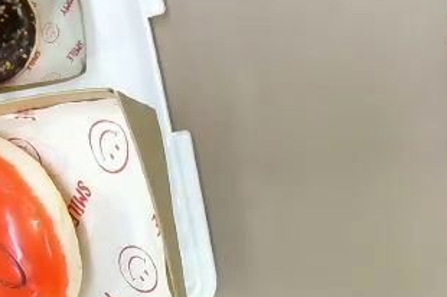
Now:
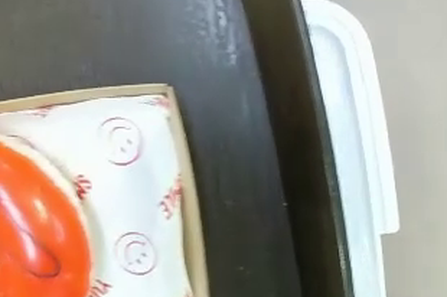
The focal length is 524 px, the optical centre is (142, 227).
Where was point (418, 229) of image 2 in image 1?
[201, 22]
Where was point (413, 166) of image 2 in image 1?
out of view
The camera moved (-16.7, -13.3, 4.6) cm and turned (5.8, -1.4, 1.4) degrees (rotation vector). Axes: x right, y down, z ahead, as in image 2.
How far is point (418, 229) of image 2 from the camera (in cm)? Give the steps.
In image 1: (201, 22)
Lens distortion: too large to triangulate
Depth by eye ≈ 38.3 cm
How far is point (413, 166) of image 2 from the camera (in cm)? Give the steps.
In image 1: out of view, so can't triangulate
Depth by eye ≈ 36.9 cm
